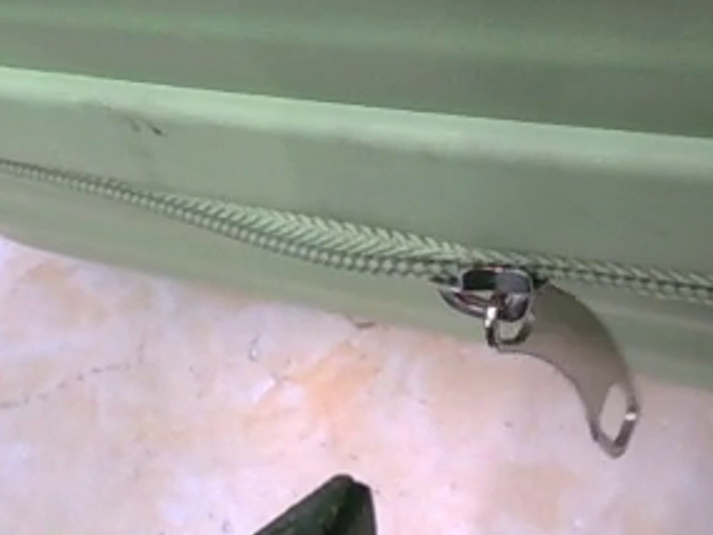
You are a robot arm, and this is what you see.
* **the spot at pixel 674,126 camera distance:** 0.104 meters
* **the spot at pixel 384,401 camera distance:** 0.267 meters
* **the spot at pixel 474,441 camera distance:** 0.249 meters
* **the spot at pixel 496,361 camera distance:** 0.254 meters
* **the spot at pixel 526,176 camera distance:** 0.119 meters
* **the spot at pixel 48,508 camera distance:** 0.312 meters
* **the spot at pixel 318,403 range from camera:** 0.277 meters
* **d(the spot at pixel 474,441, the spot at pixel 318,403):** 0.046 meters
